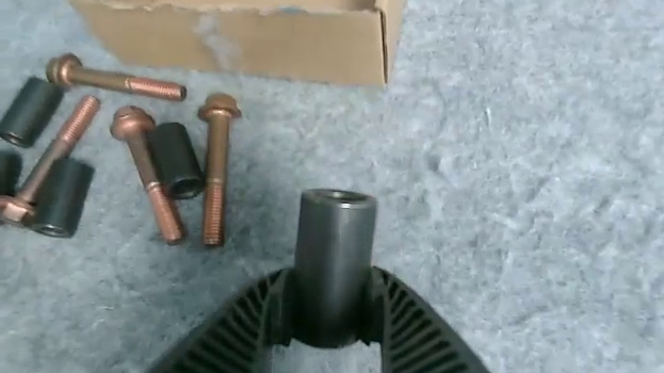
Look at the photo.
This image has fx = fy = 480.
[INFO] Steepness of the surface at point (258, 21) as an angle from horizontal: 90°
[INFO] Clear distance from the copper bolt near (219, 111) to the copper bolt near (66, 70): 2 centimeters
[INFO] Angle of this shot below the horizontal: 63°
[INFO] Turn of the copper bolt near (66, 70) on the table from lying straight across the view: 14°
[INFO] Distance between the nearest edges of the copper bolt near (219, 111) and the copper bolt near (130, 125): 1 centimeter
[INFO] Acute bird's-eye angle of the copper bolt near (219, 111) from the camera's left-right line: 87°
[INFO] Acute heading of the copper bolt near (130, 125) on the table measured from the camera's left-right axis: 69°
